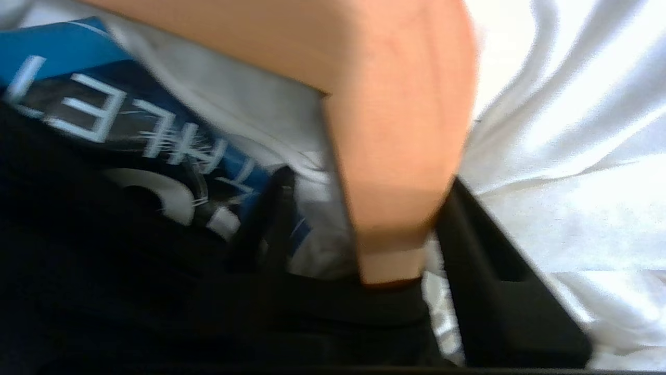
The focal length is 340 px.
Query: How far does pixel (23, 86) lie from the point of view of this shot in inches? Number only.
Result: 4.3
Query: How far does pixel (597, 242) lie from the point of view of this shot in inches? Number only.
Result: 5.3
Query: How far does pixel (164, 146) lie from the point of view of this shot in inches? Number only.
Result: 4.8
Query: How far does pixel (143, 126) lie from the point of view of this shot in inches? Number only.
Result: 4.7
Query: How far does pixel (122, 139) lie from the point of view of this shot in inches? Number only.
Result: 4.6
